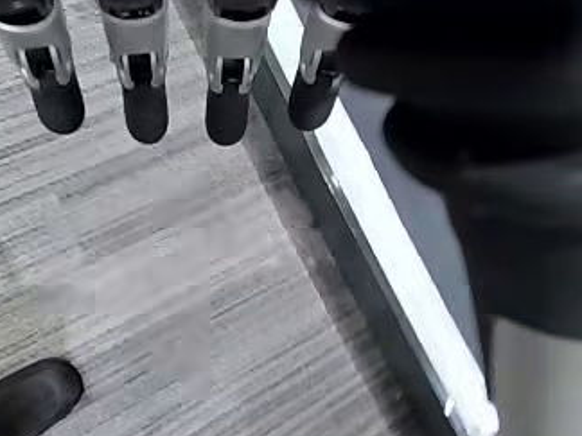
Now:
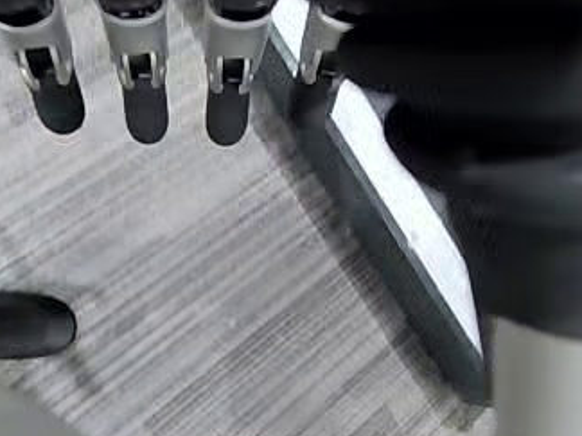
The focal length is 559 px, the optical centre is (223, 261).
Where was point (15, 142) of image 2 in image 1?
[88, 280]
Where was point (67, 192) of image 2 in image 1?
[130, 333]
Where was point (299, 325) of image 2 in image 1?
out of view
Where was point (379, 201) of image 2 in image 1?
[443, 387]
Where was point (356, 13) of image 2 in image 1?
on the gripper
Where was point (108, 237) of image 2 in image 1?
[164, 380]
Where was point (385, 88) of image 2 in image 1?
on the gripper
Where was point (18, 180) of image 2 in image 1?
[86, 317]
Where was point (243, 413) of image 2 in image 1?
out of view
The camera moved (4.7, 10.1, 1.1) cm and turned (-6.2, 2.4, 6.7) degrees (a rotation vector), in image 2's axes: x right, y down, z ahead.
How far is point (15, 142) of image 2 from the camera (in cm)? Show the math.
In image 1: (88, 280)
Lens distortion: small
Without the rotation = (88, 280) rotated by (6.2, -2.4, -6.7) degrees = (63, 237)
Shift in y = 237 - 142 = 95 px
Pixels from centre = 237 - 261 = -24 px
Depth = (focal length × move down - pixels from centre × move ahead) / shift = (559 × 10.1 - (-24) × 1.1) / 95 = (5645.9 - (-26.4)) / 95 = 5672.3 / 95 = 59.7 cm
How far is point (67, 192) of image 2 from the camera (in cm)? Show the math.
In image 1: (130, 333)
Lens distortion: small
Without the rotation = (130, 333) rotated by (6.2, -2.4, -6.7) degrees = (112, 284)
Shift in y = 284 - 192 = 92 px
Pixels from centre = 284 - 261 = 23 px
Depth = (focal length × move down - pixels from centre × move ahead) / shift = (559 × 10.1 - 23 × 1.1) / 92 = (5645.9 - 25.3) / 92 = 5620.6 / 92 = 61.1 cm
